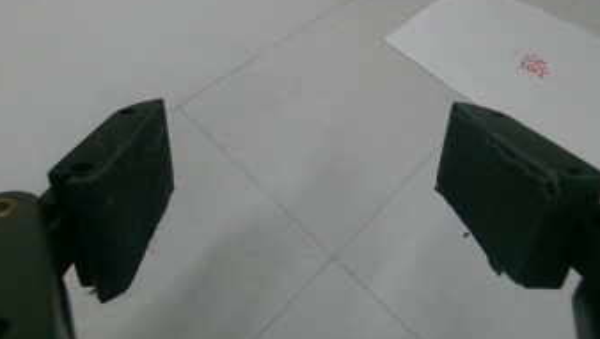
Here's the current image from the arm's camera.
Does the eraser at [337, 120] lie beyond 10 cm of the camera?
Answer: This image doesn't seem to have an eraser in it.
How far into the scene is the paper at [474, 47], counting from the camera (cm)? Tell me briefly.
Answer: Roughly 21 cm.
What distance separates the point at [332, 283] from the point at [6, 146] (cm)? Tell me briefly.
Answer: Close to 14 cm.
